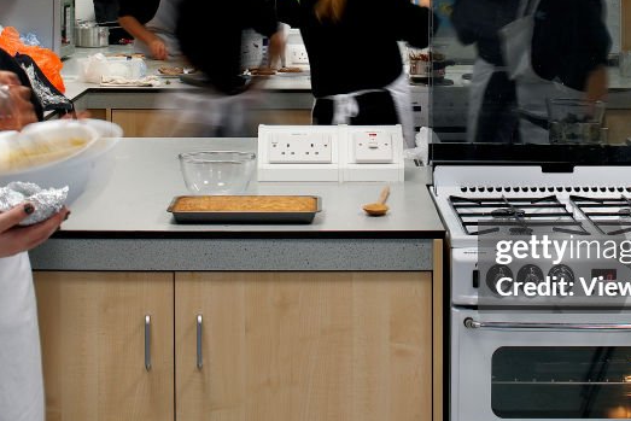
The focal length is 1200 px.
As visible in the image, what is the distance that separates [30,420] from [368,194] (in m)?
0.96

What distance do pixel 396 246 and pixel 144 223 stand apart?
54cm

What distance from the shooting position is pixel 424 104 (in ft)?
15.0

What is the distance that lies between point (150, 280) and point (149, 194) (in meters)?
0.40

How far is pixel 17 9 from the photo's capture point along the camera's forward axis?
17.9ft

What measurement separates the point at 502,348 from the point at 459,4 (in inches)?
36.0

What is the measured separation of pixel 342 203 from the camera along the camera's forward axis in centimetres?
275

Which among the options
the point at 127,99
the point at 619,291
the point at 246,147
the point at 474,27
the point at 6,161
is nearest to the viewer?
the point at 6,161

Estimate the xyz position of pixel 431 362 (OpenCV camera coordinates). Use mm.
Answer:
(242, 316, 2514)

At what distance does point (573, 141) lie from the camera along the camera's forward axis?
2990mm

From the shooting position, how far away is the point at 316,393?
2.54 meters

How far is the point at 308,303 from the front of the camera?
251 centimetres

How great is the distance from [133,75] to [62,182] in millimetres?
3396

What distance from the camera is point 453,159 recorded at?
295cm

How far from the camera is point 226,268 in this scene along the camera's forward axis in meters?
2.51

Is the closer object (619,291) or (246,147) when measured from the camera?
(619,291)

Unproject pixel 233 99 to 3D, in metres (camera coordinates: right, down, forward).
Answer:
(-0.30, -0.41, 4.42)

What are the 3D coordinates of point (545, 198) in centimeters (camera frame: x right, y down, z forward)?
(54, -3, 281)

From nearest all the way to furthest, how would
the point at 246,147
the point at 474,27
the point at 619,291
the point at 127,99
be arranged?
the point at 619,291, the point at 474,27, the point at 246,147, the point at 127,99

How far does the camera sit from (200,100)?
14.6ft

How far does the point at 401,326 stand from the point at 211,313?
40 centimetres

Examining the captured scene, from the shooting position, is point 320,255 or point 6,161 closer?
point 6,161
